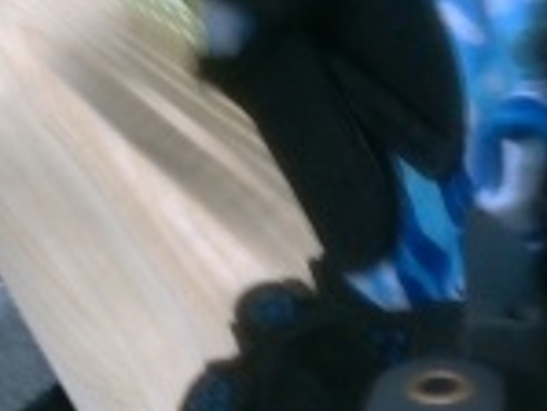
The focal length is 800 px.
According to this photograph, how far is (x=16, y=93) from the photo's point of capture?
0.40 m

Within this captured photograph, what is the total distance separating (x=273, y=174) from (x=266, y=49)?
0.554 ft

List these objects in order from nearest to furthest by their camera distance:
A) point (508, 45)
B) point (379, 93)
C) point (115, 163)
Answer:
point (508, 45) → point (379, 93) → point (115, 163)

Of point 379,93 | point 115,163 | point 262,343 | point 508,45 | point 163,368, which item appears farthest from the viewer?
point 115,163

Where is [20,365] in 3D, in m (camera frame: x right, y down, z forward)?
(-0.342, 0.225, 1.238)

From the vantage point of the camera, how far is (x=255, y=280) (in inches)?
9.91

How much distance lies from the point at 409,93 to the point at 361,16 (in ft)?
0.04

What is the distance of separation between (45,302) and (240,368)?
100 millimetres

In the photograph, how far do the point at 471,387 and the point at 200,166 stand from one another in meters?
0.24

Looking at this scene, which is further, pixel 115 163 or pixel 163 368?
pixel 115 163

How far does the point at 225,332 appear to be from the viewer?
0.24m

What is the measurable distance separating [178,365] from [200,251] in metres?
0.04

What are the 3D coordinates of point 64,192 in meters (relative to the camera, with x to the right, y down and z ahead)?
(-0.076, -0.005, 0.330)

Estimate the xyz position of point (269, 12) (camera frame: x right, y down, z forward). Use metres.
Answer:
(0.000, -0.024, 0.103)

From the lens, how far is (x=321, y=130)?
4.55 inches

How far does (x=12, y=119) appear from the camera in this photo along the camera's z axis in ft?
1.26

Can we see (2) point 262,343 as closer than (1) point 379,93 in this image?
No

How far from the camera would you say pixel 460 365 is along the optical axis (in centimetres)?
7.0

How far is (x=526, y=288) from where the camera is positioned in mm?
76

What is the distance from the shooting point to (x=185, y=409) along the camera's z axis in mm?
222

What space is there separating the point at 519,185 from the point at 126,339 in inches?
7.75

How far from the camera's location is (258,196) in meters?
0.28

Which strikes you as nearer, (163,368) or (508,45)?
(508,45)
